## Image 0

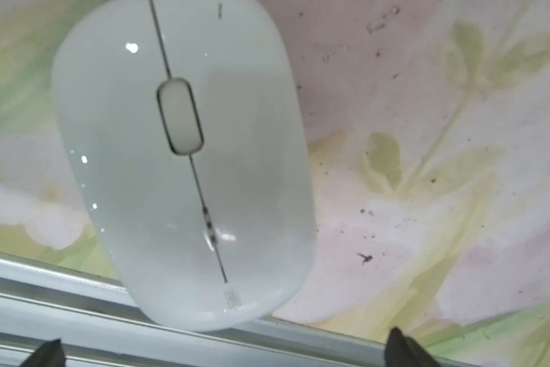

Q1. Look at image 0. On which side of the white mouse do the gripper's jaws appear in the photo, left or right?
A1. Right

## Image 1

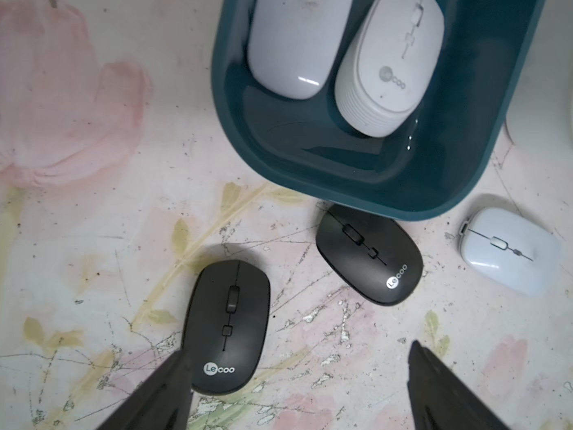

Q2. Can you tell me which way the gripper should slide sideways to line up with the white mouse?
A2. Right

